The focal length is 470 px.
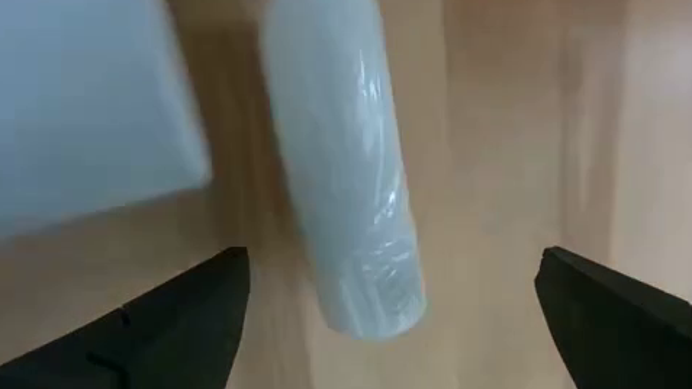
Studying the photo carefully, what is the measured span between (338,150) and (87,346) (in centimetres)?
5.3

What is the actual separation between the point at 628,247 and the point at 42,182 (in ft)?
0.524

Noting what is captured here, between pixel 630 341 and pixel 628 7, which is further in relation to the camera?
pixel 628 7

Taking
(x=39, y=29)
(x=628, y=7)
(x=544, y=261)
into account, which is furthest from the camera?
(x=628, y=7)

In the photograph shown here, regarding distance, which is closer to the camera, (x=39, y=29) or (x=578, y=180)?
(x=39, y=29)

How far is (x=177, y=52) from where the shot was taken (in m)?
0.103

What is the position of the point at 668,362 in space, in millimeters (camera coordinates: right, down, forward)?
(48, 25, 68)

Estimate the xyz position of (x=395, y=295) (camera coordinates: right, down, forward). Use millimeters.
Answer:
(11, 22, 104)

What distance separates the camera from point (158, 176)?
0.080 metres

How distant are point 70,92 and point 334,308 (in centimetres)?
6.5

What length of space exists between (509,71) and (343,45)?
0.057 meters

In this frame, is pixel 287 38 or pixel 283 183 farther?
pixel 283 183

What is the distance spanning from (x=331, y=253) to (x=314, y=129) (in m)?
0.026

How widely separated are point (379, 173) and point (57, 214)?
0.187ft

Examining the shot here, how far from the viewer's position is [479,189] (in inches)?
5.12

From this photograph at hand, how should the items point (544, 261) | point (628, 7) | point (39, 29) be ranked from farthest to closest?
point (628, 7) > point (544, 261) > point (39, 29)

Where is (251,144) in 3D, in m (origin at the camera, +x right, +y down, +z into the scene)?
(-0.022, -0.012, 0.111)

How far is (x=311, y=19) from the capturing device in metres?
0.088

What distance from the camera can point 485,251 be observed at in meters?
0.135

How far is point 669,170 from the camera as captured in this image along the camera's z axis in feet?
0.486

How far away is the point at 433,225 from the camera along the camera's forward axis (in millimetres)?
129

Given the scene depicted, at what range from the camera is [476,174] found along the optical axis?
0.129m

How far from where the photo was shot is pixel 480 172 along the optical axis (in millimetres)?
129
